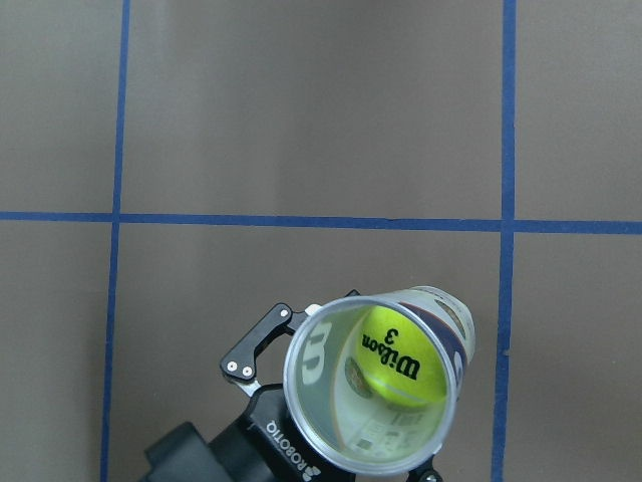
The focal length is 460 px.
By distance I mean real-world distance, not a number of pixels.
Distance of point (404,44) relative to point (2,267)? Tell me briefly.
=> They're about 54.3 cm apart.
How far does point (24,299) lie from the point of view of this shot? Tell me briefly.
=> It's roughly 56.2 cm from the lens.
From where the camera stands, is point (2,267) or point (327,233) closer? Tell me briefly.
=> Going with point (327,233).
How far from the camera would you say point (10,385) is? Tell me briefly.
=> Somewhere near 56.6 cm.
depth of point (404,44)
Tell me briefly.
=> Close to 41.7 cm.
